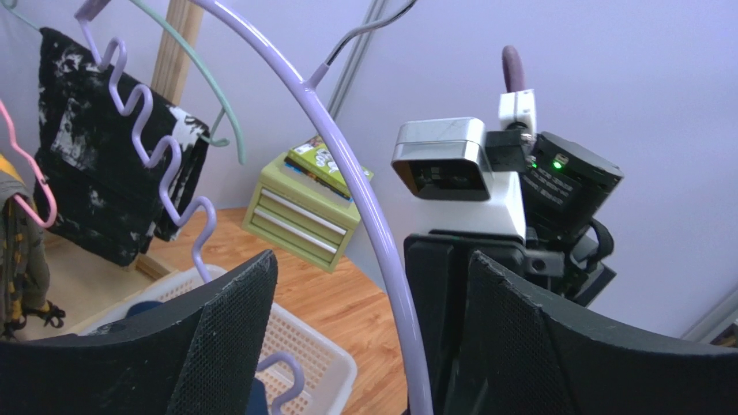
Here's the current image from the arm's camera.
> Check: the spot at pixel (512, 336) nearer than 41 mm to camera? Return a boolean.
False
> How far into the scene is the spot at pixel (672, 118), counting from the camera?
693 mm from the camera.
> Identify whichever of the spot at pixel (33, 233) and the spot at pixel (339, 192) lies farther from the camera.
The spot at pixel (339, 192) is more distant.
